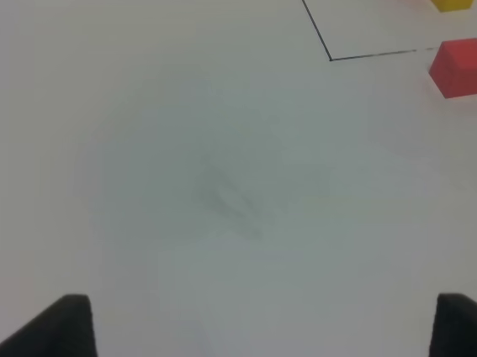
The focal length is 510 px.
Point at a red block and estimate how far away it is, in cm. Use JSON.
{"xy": [463, 66], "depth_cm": 43.6}
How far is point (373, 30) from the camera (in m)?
0.517
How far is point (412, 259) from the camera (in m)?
0.360
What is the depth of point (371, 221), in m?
0.376
